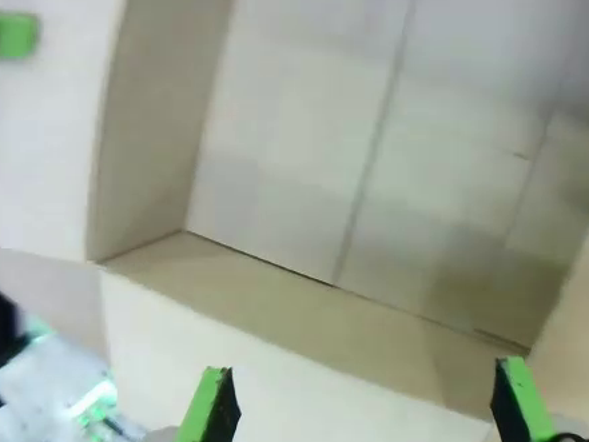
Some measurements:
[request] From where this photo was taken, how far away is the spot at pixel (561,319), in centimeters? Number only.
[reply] 14.7
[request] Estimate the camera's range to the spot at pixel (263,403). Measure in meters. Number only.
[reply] 0.263
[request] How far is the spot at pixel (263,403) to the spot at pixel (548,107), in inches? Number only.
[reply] 9.6
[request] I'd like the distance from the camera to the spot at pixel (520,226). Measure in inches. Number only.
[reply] 10.9
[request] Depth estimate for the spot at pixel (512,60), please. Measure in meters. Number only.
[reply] 0.258
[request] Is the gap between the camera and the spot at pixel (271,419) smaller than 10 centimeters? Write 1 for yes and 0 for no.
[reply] 0
